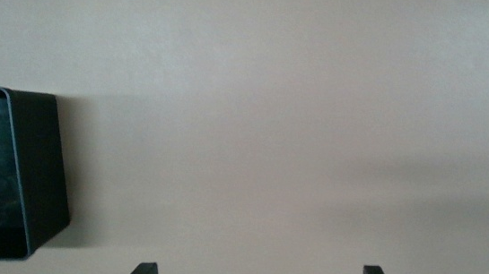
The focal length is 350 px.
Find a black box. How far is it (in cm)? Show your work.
Pixel: (32, 201)
Edge pixels: (34, 92), (34, 252)
Apparent size = 252 - 92 = 160 px
Physical size ≈ 22.9 cm
Depth = focal length × physical size / apparent size = 350 × 22.9 / 160 = 50.1 cm
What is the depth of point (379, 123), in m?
0.54
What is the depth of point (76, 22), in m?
0.53
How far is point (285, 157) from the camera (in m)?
0.55
